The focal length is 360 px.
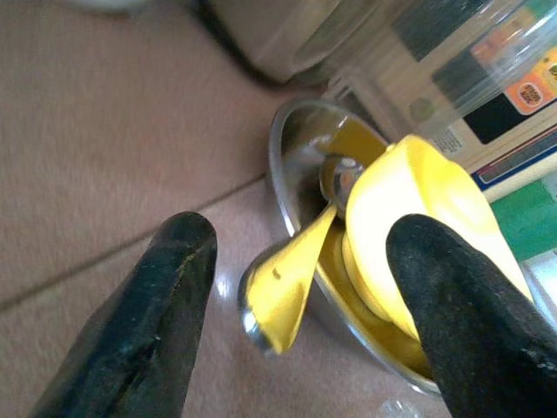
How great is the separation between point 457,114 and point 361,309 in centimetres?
19.9

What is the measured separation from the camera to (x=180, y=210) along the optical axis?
129 millimetres

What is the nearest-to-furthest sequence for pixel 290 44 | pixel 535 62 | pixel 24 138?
pixel 24 138, pixel 290 44, pixel 535 62

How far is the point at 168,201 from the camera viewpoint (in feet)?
0.42

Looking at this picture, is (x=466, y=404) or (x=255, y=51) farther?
(x=255, y=51)

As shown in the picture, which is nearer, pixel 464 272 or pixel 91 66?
pixel 464 272

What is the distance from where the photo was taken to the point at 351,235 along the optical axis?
0.16m

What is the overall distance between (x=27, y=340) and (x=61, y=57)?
100 millimetres

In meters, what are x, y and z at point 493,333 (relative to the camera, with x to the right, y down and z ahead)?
(0.038, 0.021, 0.060)

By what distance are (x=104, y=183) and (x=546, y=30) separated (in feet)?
0.94

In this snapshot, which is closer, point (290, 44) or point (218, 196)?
point (218, 196)

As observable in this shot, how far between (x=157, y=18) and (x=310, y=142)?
0.341 feet

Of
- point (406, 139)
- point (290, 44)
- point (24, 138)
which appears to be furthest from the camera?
point (290, 44)

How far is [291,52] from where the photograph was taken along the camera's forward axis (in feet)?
0.66

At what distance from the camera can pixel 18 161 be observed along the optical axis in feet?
0.33

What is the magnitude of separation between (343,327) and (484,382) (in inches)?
2.96

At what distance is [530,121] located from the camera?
0.26 meters

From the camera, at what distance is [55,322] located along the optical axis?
8.7 cm

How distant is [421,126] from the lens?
29.2 centimetres

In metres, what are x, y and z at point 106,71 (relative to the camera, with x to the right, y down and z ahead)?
(-0.068, -0.055, 0.138)

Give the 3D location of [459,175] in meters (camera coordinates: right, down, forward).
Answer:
(0.103, -0.020, 0.197)

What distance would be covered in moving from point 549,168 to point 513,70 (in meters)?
0.08

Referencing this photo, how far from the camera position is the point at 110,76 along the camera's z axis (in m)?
0.14
